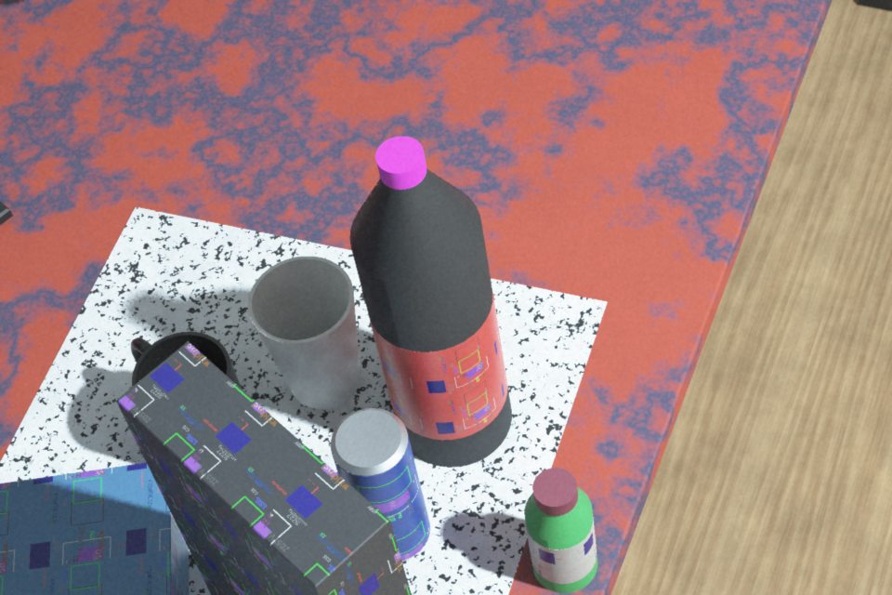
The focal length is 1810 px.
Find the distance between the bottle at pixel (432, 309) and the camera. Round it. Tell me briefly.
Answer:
Somewhere near 4 ft.
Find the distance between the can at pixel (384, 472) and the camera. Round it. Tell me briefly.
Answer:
Somewhere near 4 ft.
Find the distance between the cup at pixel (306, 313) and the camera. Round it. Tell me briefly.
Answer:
Somewhere near 5 ft.
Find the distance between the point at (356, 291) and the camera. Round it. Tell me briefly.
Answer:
Somewhere near 5 ft.
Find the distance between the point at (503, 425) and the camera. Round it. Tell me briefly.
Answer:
Somewhere near 4 ft.
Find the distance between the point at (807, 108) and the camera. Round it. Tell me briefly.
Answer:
Somewhere near 8 ft.
